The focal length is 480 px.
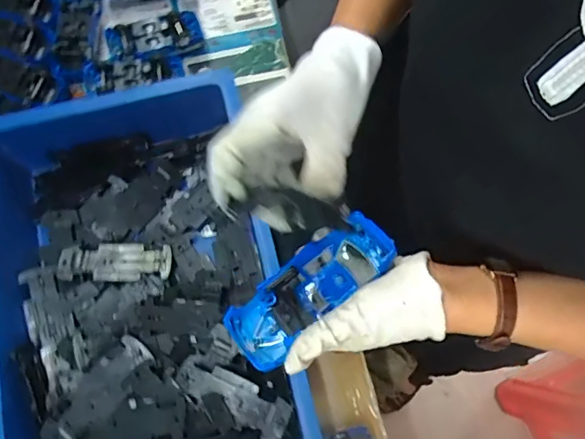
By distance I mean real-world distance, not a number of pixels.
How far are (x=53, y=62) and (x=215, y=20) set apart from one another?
0.768ft

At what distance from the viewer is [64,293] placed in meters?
0.559

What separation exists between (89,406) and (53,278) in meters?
0.153

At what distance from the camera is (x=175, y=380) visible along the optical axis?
0.510 m

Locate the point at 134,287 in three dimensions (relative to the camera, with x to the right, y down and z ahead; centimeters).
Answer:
(-18.6, 8.0, 56.3)

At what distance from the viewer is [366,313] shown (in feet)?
1.041

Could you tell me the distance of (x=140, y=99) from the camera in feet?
1.830

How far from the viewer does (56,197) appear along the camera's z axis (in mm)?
632

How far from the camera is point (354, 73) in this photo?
0.325 metres

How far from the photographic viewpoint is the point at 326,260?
1.262ft

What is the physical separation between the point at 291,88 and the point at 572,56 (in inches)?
6.98

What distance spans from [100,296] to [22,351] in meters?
0.095

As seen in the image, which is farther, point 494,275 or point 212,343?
point 212,343

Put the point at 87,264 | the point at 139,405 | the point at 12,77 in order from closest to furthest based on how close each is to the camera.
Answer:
the point at 139,405
the point at 87,264
the point at 12,77

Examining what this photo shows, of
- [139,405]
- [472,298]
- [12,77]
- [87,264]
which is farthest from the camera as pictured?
[12,77]

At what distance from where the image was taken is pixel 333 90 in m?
0.325

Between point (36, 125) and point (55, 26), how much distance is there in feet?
0.691

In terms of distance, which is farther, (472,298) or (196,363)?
(196,363)

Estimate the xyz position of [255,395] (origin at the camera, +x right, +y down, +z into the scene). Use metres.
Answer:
(-0.039, 0.186, 0.508)

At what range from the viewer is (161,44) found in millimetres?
662

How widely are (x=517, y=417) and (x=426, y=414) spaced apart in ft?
0.749

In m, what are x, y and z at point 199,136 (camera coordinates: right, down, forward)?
(-0.126, -0.112, 0.653)

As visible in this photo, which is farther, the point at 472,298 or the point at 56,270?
the point at 56,270
